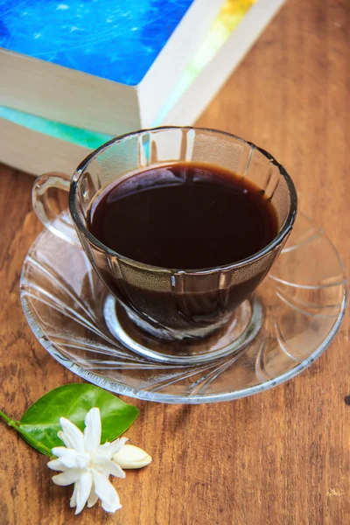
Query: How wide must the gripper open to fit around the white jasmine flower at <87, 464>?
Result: around 36 mm
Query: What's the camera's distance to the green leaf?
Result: around 371 mm
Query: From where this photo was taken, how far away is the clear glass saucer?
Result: around 374 mm
